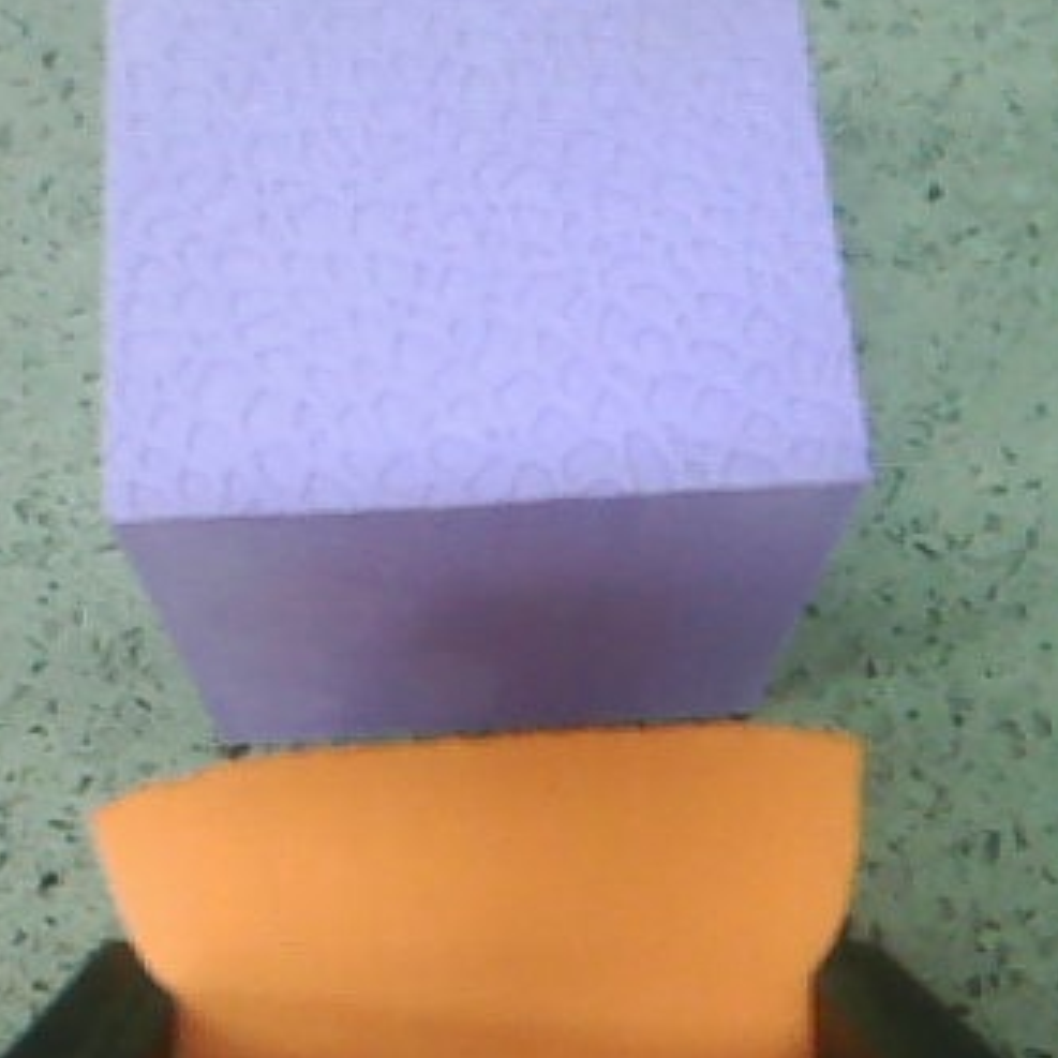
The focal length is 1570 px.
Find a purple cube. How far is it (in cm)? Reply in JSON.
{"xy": [471, 303], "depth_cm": 12.8}
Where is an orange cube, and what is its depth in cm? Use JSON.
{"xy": [477, 1046], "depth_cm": 10.7}
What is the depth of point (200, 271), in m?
0.13
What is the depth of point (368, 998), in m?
0.11
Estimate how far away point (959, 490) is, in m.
0.19
